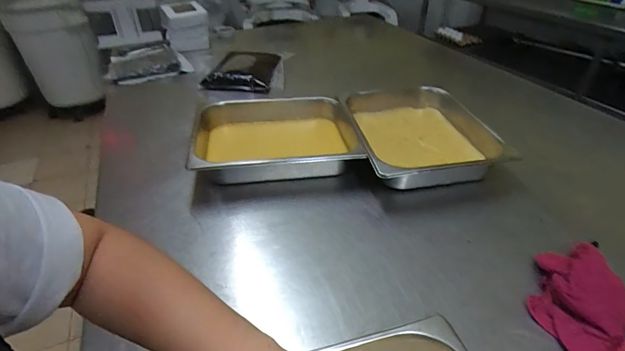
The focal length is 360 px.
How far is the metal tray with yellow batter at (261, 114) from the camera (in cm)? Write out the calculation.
Endpoints: (186, 164), (365, 151)
Actual span ≈ 35.8 cm
Span in the image = √((365 − 186)² + (164 − 151)²) = 179 px
Distance = focal length × actual span / span in the image = 360 × 35.8 / 179 = 72.0 cm
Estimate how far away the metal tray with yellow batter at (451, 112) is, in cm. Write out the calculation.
Endpoints: (374, 171), (517, 152)
Actual span ≈ 29.2 cm
Span in the image = √((517 − 374)² + (171 − 152)²) = 144 px
Distance = focal length × actual span / span in the image = 360 × 29.2 / 144 = 73.0 cm
